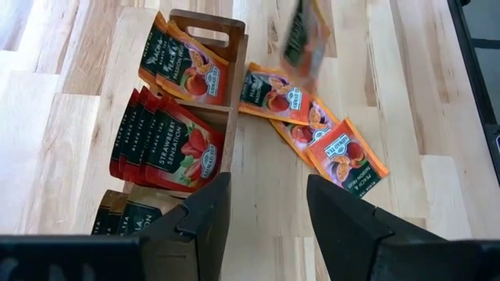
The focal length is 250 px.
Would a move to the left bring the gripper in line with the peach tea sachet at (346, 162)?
nope
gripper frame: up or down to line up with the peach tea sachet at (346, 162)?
down
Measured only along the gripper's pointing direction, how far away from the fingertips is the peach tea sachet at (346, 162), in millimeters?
approx. 146 mm
